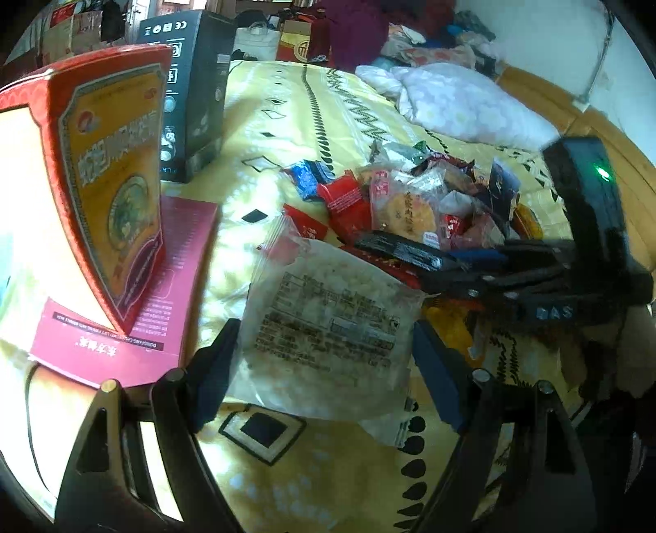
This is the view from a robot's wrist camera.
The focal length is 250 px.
distance from point (312, 60) to point (424, 93) in millimeters? A rough figure will do. Just the number.
Answer: 977
what is distance of point (482, 297) to the camera
Answer in millimeters. A rough figure will do. Just the number.
Answer: 126
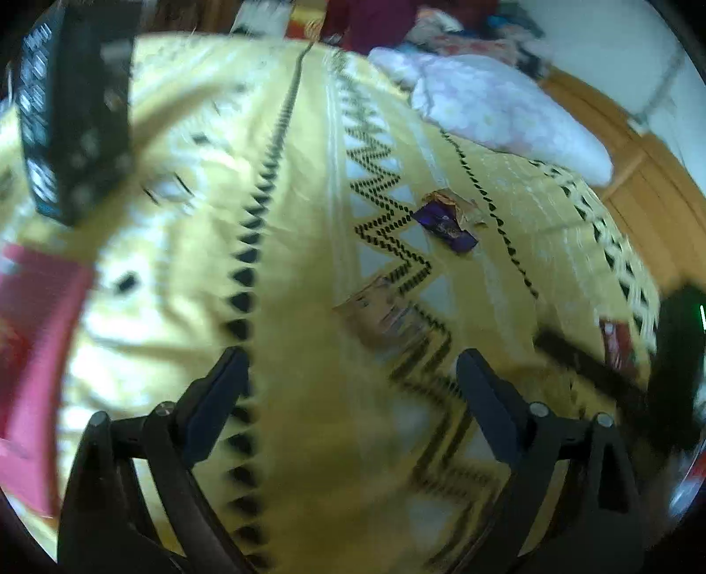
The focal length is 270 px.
distance from point (434, 202) to point (176, 214) in millimeters? A rough figure will do. Just the number.
Answer: 285
what is distance of point (125, 266) to the camera
Answer in millimeters. A rough figure will do. Just the number.
Answer: 145
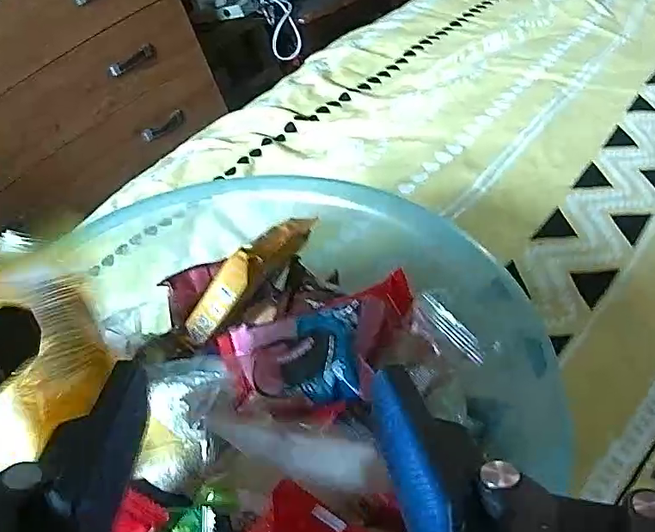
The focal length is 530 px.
distance from point (41, 504) to point (403, 402) in millimeters? A rough figure will do. Just the number.
Answer: 71
what is distance of point (94, 34) to the camera
Answer in millimeters. A rough figure will do. Just the number.
Answer: 947
